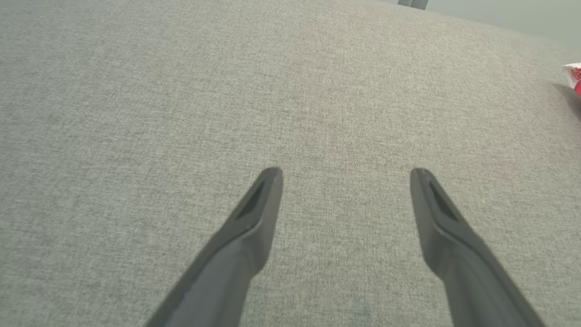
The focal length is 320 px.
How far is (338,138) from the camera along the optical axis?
0.20 metres

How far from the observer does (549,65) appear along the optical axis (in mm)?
309

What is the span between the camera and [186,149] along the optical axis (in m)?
0.19

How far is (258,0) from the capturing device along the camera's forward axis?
33.8cm

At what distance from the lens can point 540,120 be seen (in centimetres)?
23.2

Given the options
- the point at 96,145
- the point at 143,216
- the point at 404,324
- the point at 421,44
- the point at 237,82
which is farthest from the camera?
the point at 421,44

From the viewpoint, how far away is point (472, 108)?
9.26 inches

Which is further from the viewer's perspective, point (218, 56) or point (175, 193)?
point (218, 56)

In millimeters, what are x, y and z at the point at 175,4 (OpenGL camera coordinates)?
(-109, 152, -315)

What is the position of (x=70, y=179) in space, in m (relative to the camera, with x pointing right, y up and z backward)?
(-0.111, -0.008, -0.177)

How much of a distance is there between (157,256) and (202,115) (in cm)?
9.1

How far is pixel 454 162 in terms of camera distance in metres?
0.20

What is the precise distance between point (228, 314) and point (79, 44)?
0.858ft

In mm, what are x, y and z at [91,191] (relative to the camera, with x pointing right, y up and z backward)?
(-99, -14, -173)

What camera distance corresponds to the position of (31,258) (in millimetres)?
153

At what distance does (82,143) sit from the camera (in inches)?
7.54

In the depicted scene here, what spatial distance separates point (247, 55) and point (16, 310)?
0.669 feet

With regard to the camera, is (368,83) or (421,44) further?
(421,44)

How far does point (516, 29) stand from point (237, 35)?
2.514 feet

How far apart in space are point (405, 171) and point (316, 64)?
0.12 metres

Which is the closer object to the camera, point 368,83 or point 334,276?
point 334,276

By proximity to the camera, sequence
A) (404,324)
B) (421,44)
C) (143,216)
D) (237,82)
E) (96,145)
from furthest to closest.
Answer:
(421,44) → (237,82) → (96,145) → (143,216) → (404,324)

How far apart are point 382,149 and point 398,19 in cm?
22.4
